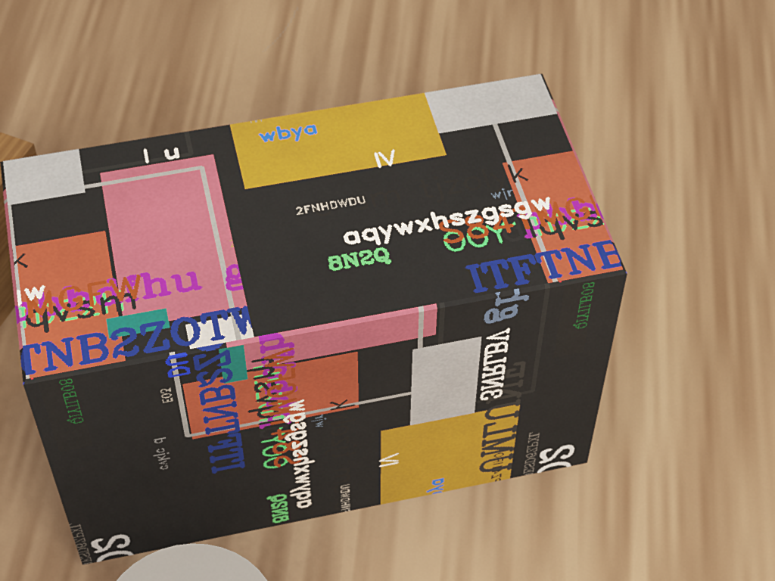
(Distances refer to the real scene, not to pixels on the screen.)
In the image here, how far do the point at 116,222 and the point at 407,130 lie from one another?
71 mm

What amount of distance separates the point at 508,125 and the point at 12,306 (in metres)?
0.154

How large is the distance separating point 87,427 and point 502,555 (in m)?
0.111

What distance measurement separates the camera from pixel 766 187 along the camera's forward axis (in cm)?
45.0

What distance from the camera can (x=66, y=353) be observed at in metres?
0.313

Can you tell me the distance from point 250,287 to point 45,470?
0.326 feet

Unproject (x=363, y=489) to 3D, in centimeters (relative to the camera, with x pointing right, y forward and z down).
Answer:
(-0.6, 37.4, 5.0)

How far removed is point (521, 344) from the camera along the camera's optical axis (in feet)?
1.114

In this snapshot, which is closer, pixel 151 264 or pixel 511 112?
pixel 151 264

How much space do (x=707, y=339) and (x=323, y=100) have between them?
0.142 m

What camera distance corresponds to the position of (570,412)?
1.207 ft

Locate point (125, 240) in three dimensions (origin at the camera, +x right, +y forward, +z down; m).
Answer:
(-0.058, 0.331, -0.011)

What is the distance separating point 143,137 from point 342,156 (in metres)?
0.132

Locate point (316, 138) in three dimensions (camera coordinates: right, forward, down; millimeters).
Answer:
(-16, 351, -35)

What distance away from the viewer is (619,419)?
0.399 m

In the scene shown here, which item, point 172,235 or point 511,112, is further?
point 511,112

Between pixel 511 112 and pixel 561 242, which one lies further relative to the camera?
pixel 511 112

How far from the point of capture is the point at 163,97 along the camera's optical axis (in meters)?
0.472

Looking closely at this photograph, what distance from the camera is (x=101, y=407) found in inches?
12.65

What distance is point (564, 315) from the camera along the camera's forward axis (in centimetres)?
33.5

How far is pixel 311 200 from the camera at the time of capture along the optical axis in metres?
0.339
